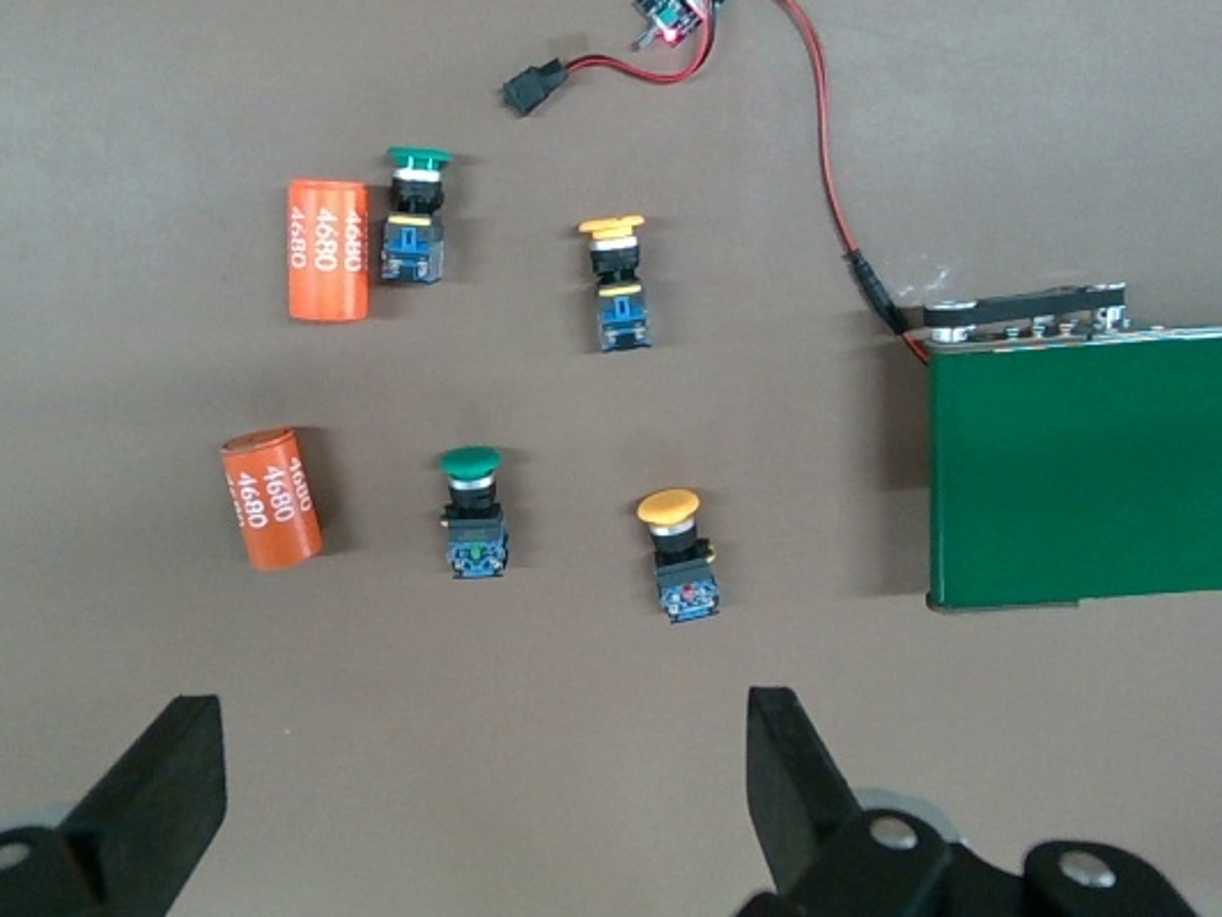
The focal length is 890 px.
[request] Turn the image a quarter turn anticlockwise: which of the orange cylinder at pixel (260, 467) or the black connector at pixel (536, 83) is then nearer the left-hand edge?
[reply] the black connector
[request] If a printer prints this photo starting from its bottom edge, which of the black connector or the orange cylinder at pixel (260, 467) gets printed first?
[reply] the orange cylinder
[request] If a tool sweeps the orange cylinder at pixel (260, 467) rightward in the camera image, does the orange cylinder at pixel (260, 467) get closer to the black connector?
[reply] yes
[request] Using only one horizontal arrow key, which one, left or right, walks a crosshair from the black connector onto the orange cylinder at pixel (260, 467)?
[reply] left
